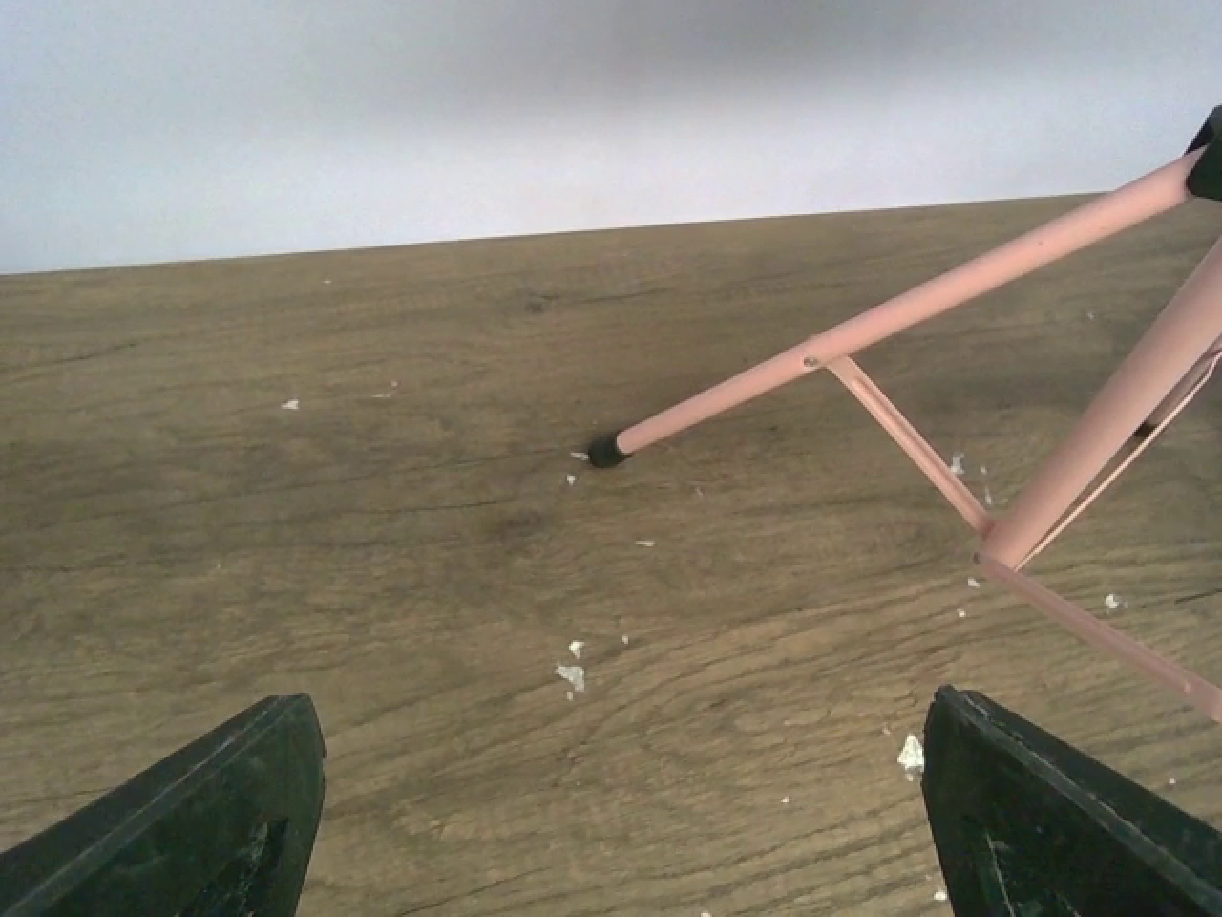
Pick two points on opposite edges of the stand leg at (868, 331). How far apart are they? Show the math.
Physical span ≈ 27.5 cm
Endpoints: (622, 452), (1185, 177)
Apparent span = √((1185 − 622)² + (452 − 177)²) = 627 px
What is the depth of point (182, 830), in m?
0.066
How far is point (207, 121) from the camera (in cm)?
48.4
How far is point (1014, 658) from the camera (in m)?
0.383
